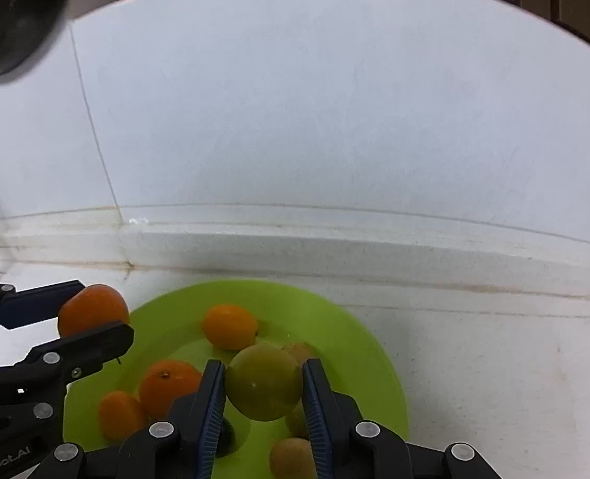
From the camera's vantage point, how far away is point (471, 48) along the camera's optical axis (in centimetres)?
17.0

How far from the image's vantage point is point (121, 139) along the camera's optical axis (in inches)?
9.27

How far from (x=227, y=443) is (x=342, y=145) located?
20.8 centimetres

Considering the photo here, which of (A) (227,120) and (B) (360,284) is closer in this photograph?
(A) (227,120)

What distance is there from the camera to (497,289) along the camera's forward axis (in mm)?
266

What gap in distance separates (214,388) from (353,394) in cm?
11.6

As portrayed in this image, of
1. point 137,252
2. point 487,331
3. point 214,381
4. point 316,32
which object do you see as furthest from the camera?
point 137,252

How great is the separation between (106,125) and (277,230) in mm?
172

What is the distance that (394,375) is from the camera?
0.181 metres

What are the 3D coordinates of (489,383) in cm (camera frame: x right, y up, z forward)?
(14.8, -10.0, 19.2)

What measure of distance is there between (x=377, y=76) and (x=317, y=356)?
0.632 ft

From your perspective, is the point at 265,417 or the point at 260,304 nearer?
the point at 265,417

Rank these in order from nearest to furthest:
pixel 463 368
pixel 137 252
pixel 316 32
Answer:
pixel 316 32
pixel 463 368
pixel 137 252

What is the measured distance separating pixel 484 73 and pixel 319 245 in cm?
19.1

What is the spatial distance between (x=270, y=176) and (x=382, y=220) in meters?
0.096

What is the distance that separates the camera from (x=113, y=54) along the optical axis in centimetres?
19.0

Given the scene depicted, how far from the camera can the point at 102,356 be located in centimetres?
11.4

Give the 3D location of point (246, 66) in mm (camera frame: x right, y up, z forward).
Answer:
(-30, 120, 199)

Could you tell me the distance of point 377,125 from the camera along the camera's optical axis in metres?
0.216

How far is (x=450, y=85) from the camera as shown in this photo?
18.9 cm

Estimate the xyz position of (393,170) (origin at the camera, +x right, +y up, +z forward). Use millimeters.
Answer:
(75, 53, 235)

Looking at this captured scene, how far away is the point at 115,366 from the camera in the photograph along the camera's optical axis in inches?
7.41
